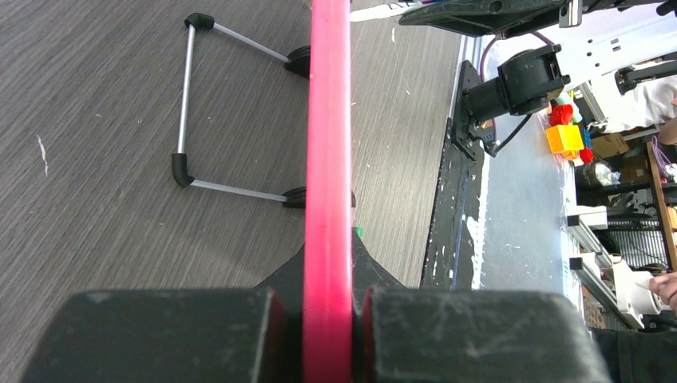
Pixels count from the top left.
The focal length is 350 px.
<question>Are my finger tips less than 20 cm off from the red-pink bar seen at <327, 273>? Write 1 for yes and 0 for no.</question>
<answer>1</answer>
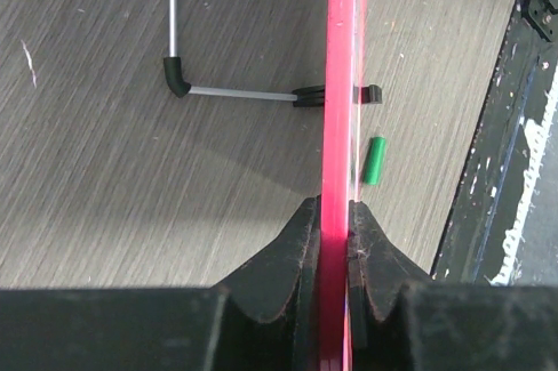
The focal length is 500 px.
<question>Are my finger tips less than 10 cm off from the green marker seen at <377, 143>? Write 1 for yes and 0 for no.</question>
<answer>0</answer>
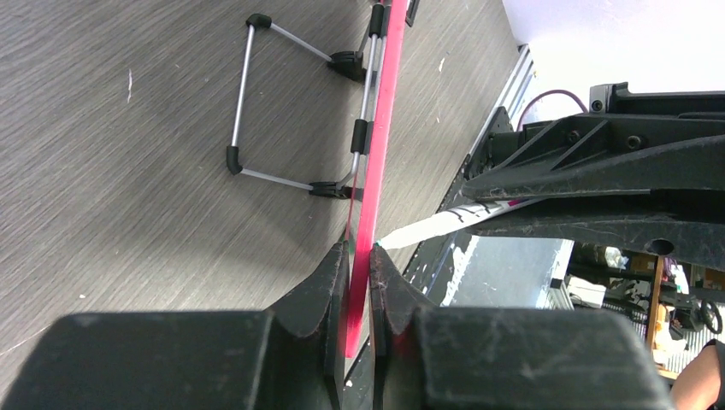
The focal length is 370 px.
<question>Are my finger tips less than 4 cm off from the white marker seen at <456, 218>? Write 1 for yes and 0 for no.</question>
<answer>0</answer>
